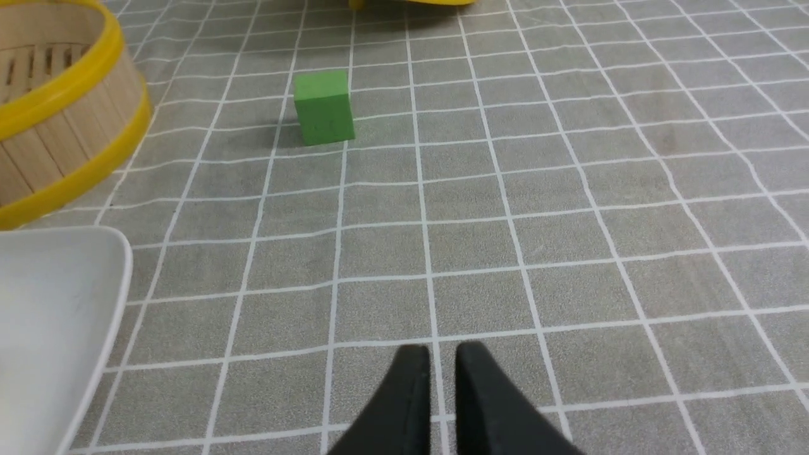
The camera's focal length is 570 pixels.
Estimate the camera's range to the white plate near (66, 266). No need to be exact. 30cm
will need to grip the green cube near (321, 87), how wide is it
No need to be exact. 4cm
